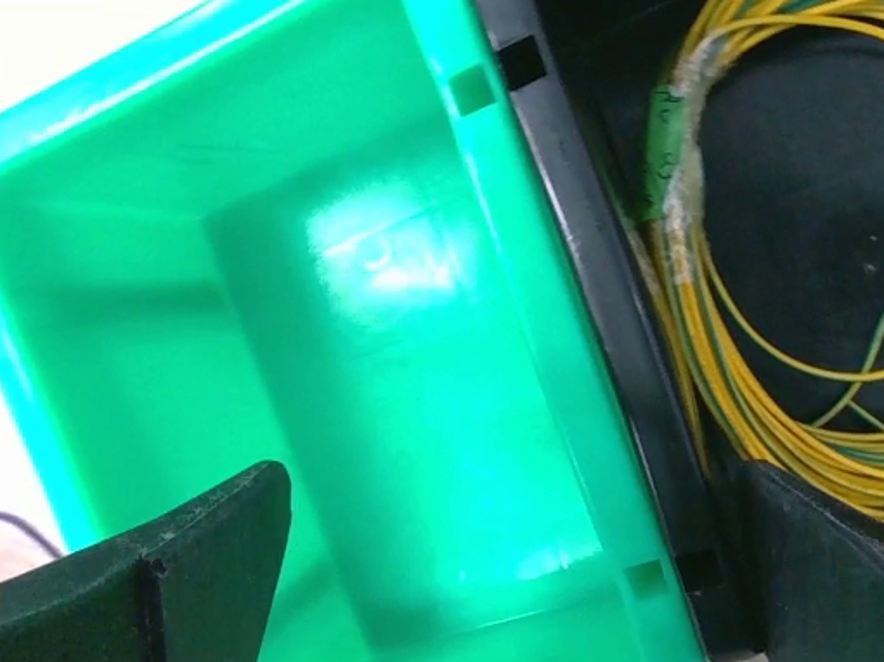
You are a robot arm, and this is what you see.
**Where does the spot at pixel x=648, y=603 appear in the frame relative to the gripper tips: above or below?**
Below.

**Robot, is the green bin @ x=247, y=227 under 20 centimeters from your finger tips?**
Yes.

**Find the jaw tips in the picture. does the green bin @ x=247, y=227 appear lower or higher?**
Higher.

